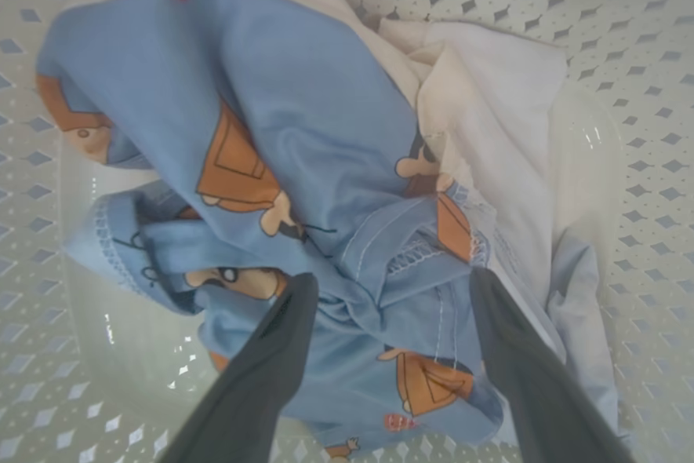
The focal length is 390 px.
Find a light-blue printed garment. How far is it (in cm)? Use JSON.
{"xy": [208, 84], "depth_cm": 10.9}
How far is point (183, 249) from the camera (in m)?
0.119
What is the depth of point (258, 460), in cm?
6.5
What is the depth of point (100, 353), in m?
0.163
